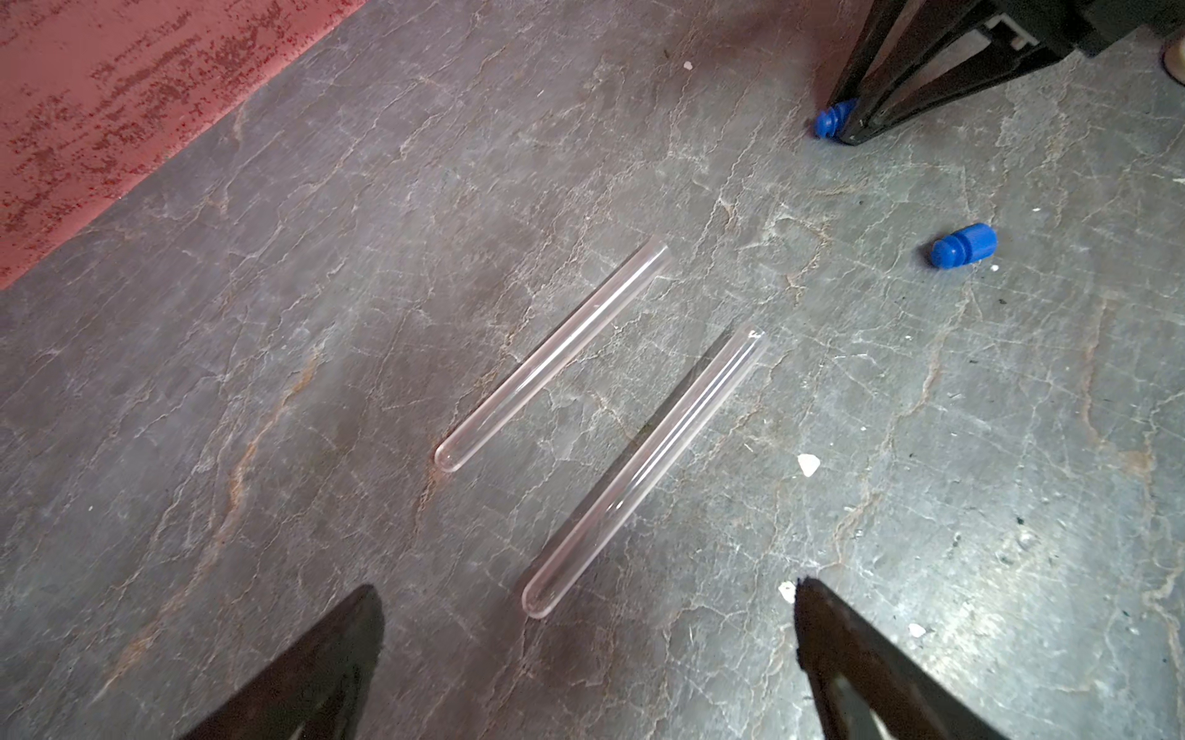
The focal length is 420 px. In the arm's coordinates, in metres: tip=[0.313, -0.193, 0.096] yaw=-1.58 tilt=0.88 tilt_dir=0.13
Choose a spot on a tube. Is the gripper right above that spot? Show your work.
Tube: pixel (668, 440)
Going straight down, the gripper lands at: (625, 581)
Gap right in the image ≈ 0.022 m
Gap up in the image ≈ 0.054 m
Image right, in the arm's axes = (cos(yaw), sin(yaw)) = (cos(-1.58), sin(-1.58)) = (-0.009, -1.000)
Image up, in the arm's axes = (-sin(yaw), cos(yaw)) = (1.000, -0.009)
Move = gap right × image right + gap up × image up = 0.022 × (-0.009, -1.000) + 0.054 × (1.000, -0.009) = (0.054, -0.022) m
Target = tip + move = (0.313, -0.193) + (0.054, -0.022) = (0.367, -0.215) m
Length of the move = √(0.054² + (-0.022)²) = 0.058 m
Lined up (within 0.02 m)? 0.058 ≥ 0.02, so no
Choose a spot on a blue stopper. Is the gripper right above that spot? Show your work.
Blue stopper: pixel (969, 245)
Going straight down, the gripper lands at: (625, 581)
Gap right in the image ≈ 0.161 m
Gap up in the image ≈ 0.127 m
Image right, in the arm's axes = (cos(yaw), sin(yaw)) = (cos(-1.58), sin(-1.58)) = (-0.009, -1.000)
Image up, in the arm's axes = (-sin(yaw), cos(yaw)) = (1.000, -0.009)
Move = gap right × image right + gap up × image up = 0.161 × (-0.009, -1.000) + 0.127 × (1.000, -0.009) = (0.126, -0.162) m
Target = tip + move = (0.313, -0.193) + (0.126, -0.162) = (0.439, -0.355) m
Length of the move = √(0.126² + (-0.162)²) = 0.205 m
Lined up (within 0.02 m)? 0.205 ≥ 0.02, so no
